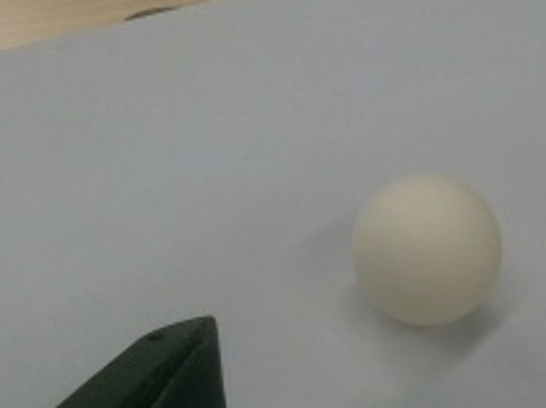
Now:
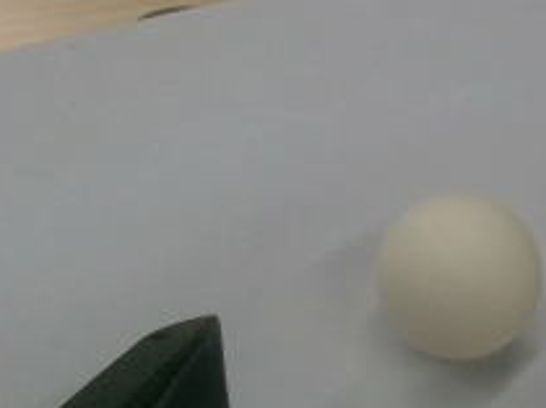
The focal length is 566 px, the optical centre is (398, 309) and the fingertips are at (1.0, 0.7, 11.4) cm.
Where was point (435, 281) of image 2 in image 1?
[404, 255]
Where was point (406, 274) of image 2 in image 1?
[379, 250]
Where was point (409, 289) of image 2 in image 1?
[382, 264]
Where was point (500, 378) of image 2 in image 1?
[469, 346]
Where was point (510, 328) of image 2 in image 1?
[474, 296]
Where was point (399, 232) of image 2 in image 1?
[372, 212]
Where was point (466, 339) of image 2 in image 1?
[434, 309]
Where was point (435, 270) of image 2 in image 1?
[404, 245]
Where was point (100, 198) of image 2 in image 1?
[95, 192]
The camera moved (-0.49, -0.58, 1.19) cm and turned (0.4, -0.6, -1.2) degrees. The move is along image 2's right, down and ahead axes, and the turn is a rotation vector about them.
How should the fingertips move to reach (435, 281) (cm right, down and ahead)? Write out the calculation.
Same point in image 1: (404, 255)
Lens distortion: small
With the camera's turn undone = (404, 255) rotated by (-0.4, 0.6, 1.2) degrees = (411, 259)
Disparity in x = 411 - 435 = -24 px
Pixels from centre = 411 - 398 = 13 px
Depth = (focal length * move right - pixels from centre * move ahead) / disparity = (566 * (-0.49) - 13 * 1.19) / (-24) = (-277.34 - 15.47) / (-24) = -292.81 / (-24) = 12.2 cm
Right of the camera = (x - centre x) * depth / focal length = (435 - 398) * 12.2 / 566 = 0.8 cm
Down from the camera = (y - centre y) * depth / focal length = (281 - 309) * 12.2 / 566 = -0.6 cm
From the fingertips = (right, down, depth) - fingertips = (0.8, -0.6, 12.2) - (1.0, 0.7, 11.4) = (-0.2, -1.3, 0.8) cm
Is that point where the fingertips would close? maybe
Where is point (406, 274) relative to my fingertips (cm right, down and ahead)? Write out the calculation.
Same point in image 1: (379, 250)
Lens distortion: small
With the camera's turn undone = (379, 250) rotated by (-0.4, 0.6, 1.2) degrees = (386, 254)
Disparity in x = 386 - 406 = -20 px
Pixels from centre = 386 - 398 = -12 px
Depth = (focal length * move right - pixels from centre * move ahead) / disparity = (566 * (-0.49) - (-12) * 1.19) / (-20) = (-277.34 - (-14.28)) / (-20) = -263.06 / (-20) = 13.2 cm
Right of the camera = (x - centre x) * depth / focal length = (406 - 398) * 13.2 / 566 = 0.2 cm
Down from the camera = (y - centre y) * depth / focal length = (274 - 309) * 13.2 / 566 = -0.8 cm
From the fingertips = (right, down, depth) - fingertips = (0.2, -0.8, 13.2) - (1.0, 0.7, 11.4) = (-0.8, -1.5, 1.8) cm
Is that point where the fingertips would close? no
